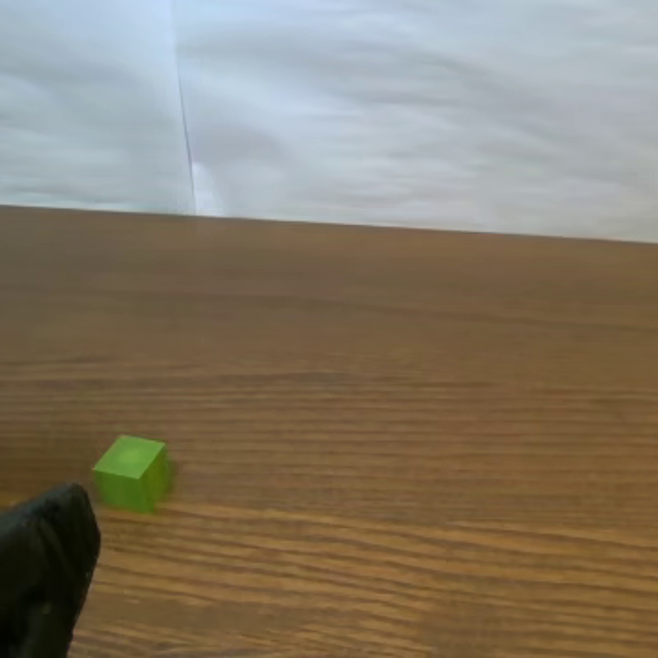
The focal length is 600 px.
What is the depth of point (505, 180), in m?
0.599
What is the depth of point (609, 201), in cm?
60.4
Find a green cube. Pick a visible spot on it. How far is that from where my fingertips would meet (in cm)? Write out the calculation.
Where the fingertips would meet: at (390, 512), depth: about 9.8 cm
Green cube: at (134, 476), depth: about 29.5 cm
Forward = object depth - fingertip depth = 29.5 - 9.8 = 19.7 cm
Right of the fingertips: about -12.6 cm
Down from the fingertips: about 4.1 cm
Straight-line distance = sqrt(forward^2 + right^2 + down^2) = sqrt(19.7^2 + (-12.6)^2 + 4.1^2) = 23.7 cm
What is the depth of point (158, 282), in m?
0.515
